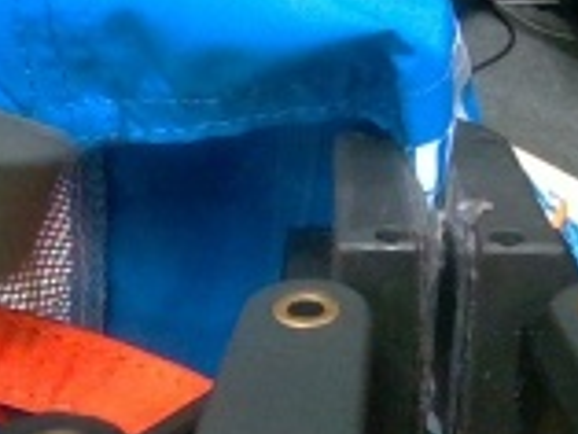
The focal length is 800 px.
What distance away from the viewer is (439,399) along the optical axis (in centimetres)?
8.4

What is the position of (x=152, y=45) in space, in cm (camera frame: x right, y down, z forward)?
(-1.4, -1.8, 8.1)

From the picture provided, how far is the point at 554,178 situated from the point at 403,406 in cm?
46.9

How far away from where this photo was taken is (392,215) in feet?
0.270

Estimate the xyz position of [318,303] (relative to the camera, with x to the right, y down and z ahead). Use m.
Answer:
(0.003, 0.008, 0.073)

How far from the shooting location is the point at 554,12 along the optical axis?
2.041 metres

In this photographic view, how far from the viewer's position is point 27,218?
7.0cm

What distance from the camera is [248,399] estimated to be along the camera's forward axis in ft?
0.196

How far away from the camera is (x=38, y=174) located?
6.8 cm

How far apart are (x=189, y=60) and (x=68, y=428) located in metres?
0.038

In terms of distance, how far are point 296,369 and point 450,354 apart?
0.081 feet

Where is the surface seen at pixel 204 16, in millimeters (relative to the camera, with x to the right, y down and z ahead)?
(-9, -21, 81)

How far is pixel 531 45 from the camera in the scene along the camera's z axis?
191.1cm

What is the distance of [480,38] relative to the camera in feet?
6.241

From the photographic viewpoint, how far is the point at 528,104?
67.36 inches
